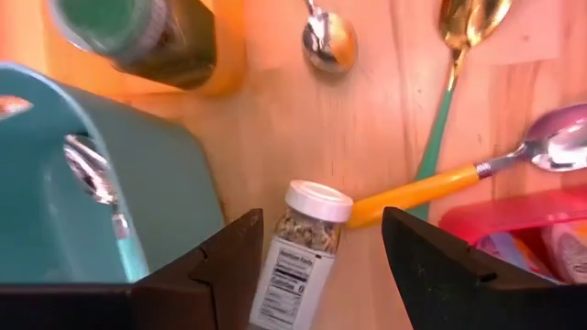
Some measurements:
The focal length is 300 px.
Operator: Which direction, left or right, aligns the end effector with the thin metal utensil at pixel x=553, y=147?
Robot: Compared with the jaws, the thin metal utensil at pixel x=553, y=147 is off to the right.
Operator: quick one: wrist camera frame, up or down for the fingers to point at the gold spoon at pixel x=471, y=17
Robot: The gripper, to aim squarely at the gold spoon at pixel x=471, y=17, must move in the image up.
Operator: side-to-side offset of the silver spoon at pixel x=328, y=36 from fingertips
In cm, please.
Robot: Measured sideways from the fingers, the position of the silver spoon at pixel x=328, y=36 is 1.0 centimetres to the right.
Operator: Looking through the gripper camera, what's the vertical distance between the gripper's aim line and the thin metal utensil at pixel x=553, y=147? In cm, please.
Robot: For the arm to point straight at the thin metal utensil at pixel x=553, y=147, its up/down shift in the gripper's own frame is 0.4 centimetres up.
Operator: Could you work out the full three-part move from my fingertips to the spice jar at pixel x=306, y=235? In cm, please.
Robot: The arm brings its fingertips to the spice jar at pixel x=306, y=235 by translating the gripper 0.4 centimetres to the left, 4.7 centimetres down and 6.2 centimetres forward.
Operator: Relative to the gripper, how far over to the left or right is the gold spoon at pixel x=471, y=17? In cm, please.
Robot: Compared with the fingertips, the gold spoon at pixel x=471, y=17 sits off to the side by 9.9 centimetres to the right.
Operator: how far in front of the tool tip is the gold spoon at pixel x=471, y=17, along the approach
In cm, please.
Robot: The axial distance from the jaws to the gold spoon at pixel x=471, y=17 is 10.8 centimetres.
